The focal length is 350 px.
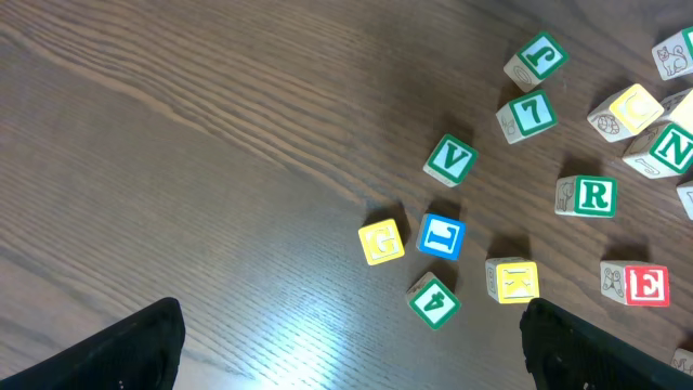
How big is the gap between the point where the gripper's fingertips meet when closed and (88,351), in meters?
0.057

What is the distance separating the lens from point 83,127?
337 millimetres

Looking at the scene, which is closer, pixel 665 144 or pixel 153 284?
pixel 665 144

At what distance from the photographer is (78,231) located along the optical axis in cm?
33.2

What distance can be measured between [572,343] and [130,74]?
0.396 metres

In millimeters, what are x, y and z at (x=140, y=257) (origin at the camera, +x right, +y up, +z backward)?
(-194, -58, -324)

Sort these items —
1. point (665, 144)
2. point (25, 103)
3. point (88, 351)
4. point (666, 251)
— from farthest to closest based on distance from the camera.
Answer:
1. point (25, 103)
2. point (666, 251)
3. point (665, 144)
4. point (88, 351)

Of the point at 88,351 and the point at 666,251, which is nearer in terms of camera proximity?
the point at 88,351

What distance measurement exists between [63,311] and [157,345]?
338 millimetres

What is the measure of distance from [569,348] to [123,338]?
9.4 centimetres

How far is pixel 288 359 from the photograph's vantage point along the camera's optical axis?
0.307 m

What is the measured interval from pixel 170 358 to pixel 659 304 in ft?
1.056

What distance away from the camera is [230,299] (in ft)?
1.033

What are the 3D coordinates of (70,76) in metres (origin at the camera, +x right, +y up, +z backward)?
(-0.273, 0.117, -0.341)

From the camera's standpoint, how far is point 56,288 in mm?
330

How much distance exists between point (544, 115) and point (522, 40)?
81 millimetres

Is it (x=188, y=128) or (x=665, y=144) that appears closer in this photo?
(x=665, y=144)

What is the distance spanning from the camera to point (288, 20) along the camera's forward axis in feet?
1.062

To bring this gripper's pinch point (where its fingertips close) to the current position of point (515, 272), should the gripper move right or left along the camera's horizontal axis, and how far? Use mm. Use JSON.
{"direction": "right", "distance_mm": 127}

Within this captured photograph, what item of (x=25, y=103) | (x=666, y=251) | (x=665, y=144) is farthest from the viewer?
(x=25, y=103)

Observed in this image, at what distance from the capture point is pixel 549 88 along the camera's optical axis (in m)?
0.298

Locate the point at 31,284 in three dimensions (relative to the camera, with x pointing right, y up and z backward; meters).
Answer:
(-0.304, -0.085, -0.333)

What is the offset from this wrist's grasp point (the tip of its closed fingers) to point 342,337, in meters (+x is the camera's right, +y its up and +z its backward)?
(-0.005, -0.089, -0.209)

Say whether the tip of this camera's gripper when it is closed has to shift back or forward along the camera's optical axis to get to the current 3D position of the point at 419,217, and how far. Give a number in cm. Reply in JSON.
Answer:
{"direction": "forward", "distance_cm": 20.8}

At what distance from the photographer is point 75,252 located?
0.331 m

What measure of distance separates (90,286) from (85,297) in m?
0.011

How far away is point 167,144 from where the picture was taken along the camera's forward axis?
328 millimetres
